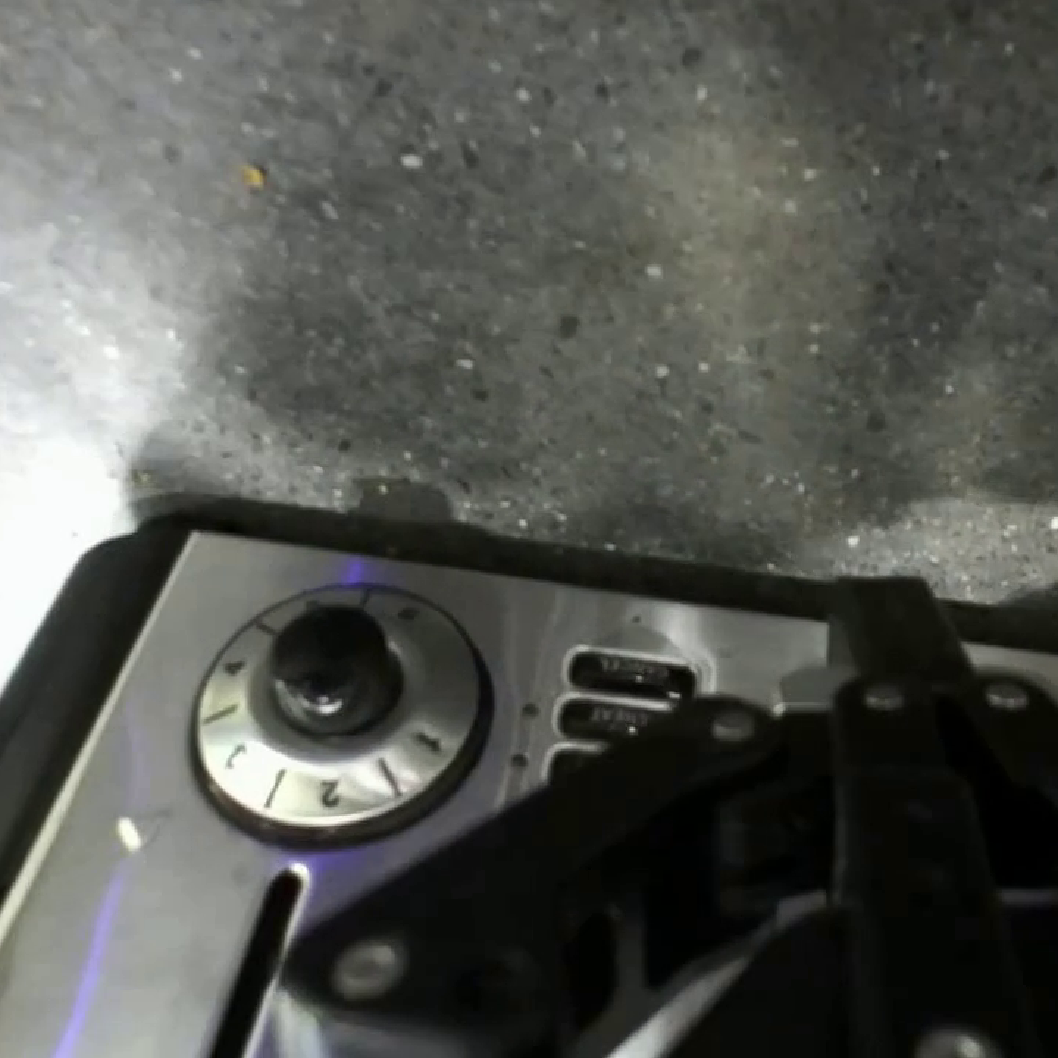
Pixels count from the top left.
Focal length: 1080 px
Input: Which is more close to camera, the buttons or the black knob?
Output: black knob
Input: Could a parallel gripper set to 1 cm close around the black knob? Write 1 for yes and 0 for no.
Output: 0
Input: Not the pixel distance, the real one: how far is the black knob @ (335, 667) from the buttons @ (629, 676)? Report lengths in centimeters. Number only.
Output: 5.7
